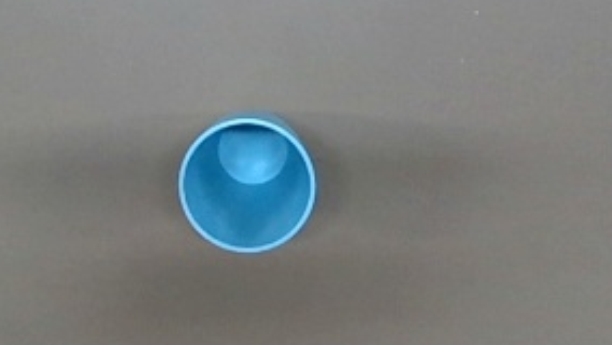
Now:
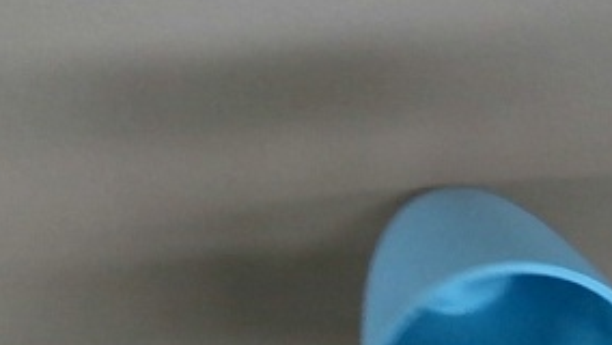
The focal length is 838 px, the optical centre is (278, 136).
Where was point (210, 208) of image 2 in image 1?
[124, 106]
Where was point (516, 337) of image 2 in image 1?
[280, 185]
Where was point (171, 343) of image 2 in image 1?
[96, 183]
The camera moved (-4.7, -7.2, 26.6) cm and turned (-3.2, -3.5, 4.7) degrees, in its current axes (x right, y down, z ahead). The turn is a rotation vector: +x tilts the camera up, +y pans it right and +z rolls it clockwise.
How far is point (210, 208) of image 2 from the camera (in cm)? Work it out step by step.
Same point in image 1: (124, 106)
Lens distortion: small
Without the rotation = (124, 106) rotated by (3.2, 3.5, -4.7) degrees = (172, 70)
Disparity in y = 70 − 208 = -138 px
Pixels from centre = 70 − 136 = -66 px
Depth = (focal length × move down − pixels from centre × move ahead) / disparity = (838 × (-7.2) − (-66) × 26.6) / (-138) = (-6033.6 − (-1755.6)) / (-138) = -4278 / (-138) = 31.0 cm
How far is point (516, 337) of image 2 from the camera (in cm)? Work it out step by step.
Same point in image 1: (280, 185)
Lens distortion: small
Without the rotation = (280, 185) rotated by (3.2, 3.5, -4.7) degrees = (333, 136)
Disparity in y = 136 − 337 = -201 px
Pixels from centre = 136 − 136 = 0 px
Depth = (focal length × move down − pixels from centre × move ahead) / disparity = (838 × (-7.2) − 0 × 26.6) / (-201) = (-6033.6 − 0) / (-201) = -6033.6 / (-201) = 30.0 cm
